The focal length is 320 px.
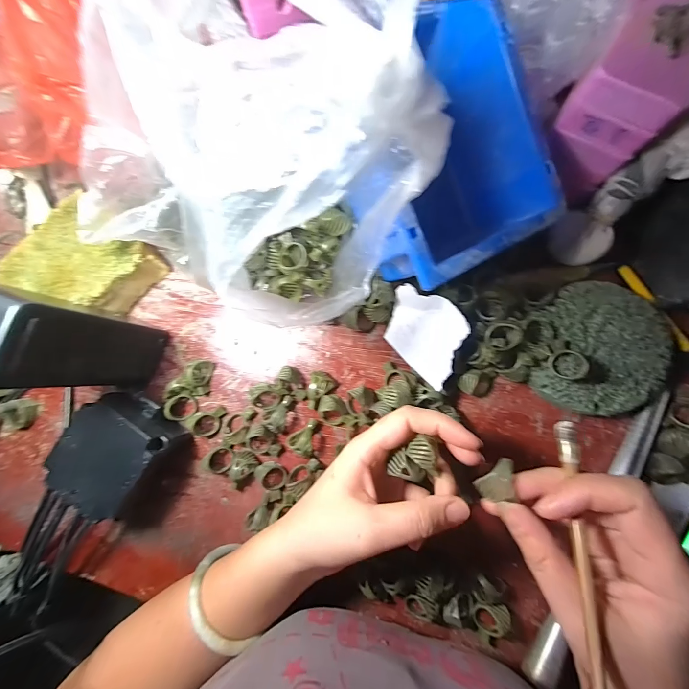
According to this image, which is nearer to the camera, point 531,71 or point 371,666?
point 371,666

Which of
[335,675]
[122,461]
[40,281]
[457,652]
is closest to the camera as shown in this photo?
[335,675]

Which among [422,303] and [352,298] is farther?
[422,303]

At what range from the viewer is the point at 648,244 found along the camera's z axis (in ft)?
0.860

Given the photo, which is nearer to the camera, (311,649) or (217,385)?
(311,649)

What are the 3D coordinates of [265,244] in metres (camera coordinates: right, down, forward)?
(-0.065, -0.083, 0.263)

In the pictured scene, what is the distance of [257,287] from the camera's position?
0.275 m

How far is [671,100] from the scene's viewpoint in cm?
17.3

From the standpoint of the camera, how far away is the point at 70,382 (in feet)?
0.750

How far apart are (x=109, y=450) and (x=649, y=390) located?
0.417 metres

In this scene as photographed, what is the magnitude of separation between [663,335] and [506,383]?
0.381 ft

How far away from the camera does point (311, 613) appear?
22.0 centimetres

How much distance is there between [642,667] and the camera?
152 mm

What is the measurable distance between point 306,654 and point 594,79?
0.376m

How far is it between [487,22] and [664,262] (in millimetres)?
217

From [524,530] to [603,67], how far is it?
265mm

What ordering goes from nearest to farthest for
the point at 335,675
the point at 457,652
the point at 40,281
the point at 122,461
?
the point at 335,675
the point at 457,652
the point at 122,461
the point at 40,281

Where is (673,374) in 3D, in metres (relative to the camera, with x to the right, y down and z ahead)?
(0.271, 0.025, 0.263)

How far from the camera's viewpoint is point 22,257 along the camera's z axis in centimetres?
27.7

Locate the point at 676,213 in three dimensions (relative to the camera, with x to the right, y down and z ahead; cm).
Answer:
(24.6, -9.7, 23.6)

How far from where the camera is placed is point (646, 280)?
0.862ft

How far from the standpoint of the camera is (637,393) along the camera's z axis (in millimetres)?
241

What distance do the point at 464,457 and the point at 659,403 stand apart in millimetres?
175
